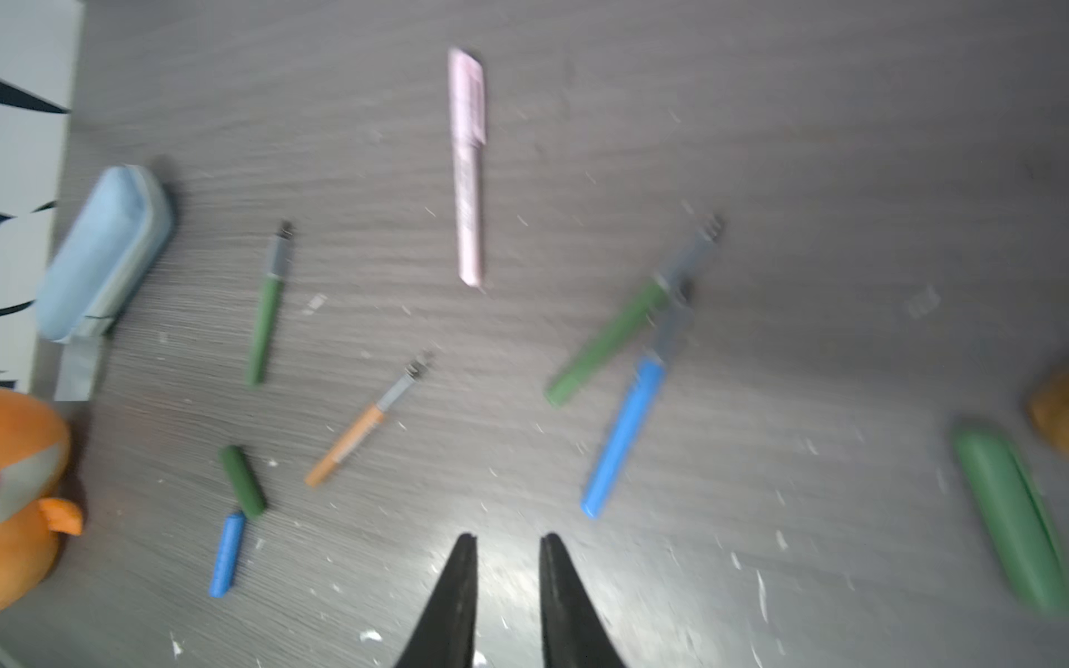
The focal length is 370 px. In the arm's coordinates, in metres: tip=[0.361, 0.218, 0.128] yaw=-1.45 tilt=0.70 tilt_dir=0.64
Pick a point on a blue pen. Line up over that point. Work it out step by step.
Blue pen: at (624, 439)
Spot straight below the gripper: (597, 469)
Gap right in the picture ≈ 0.014 m
Gap up in the picture ≈ 0.015 m
Picture right, in the arm's axes = (cos(yaw), sin(yaw)) = (cos(-1.45), sin(-1.45)) = (0.121, -0.993)
Picture up, in the arm's axes = (-sin(yaw), cos(yaw)) = (0.993, 0.121)
Move = gap right × picture right + gap up × picture up = 0.014 × (0.121, -0.993) + 0.015 × (0.993, 0.121) = (0.017, -0.012) m
New position = tip + move = (0.361, 0.218) + (0.017, -0.012) = (0.378, 0.206) m
Distance to move = √(0.017² + (-0.012)²) = 0.021 m
Lined up already (within 0.02 m)? 0.021 ≥ 0.02, so no
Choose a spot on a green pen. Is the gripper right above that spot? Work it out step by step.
Green pen: at (608, 342)
Spot straight below the gripper: (597, 469)
Gap right in the picture ≈ 0.007 m
Gap up in the picture ≈ 0.063 m
Picture right, in the arm's axes = (cos(yaw), sin(yaw)) = (cos(-1.45), sin(-1.45)) = (0.121, -0.993)
Picture up, in the arm's axes = (-sin(yaw), cos(yaw)) = (0.993, 0.121)
Move = gap right × picture right + gap up × picture up = 0.007 × (0.121, -0.993) + 0.063 × (0.993, 0.121) = (0.063, 0.001) m
New position = tip + move = (0.361, 0.218) + (0.063, 0.001) = (0.424, 0.219) m
Distance to move = √(0.063² + 0.001²) = 0.063 m
Lined up (within 0.02 m)? 0.063 ≥ 0.02, so no
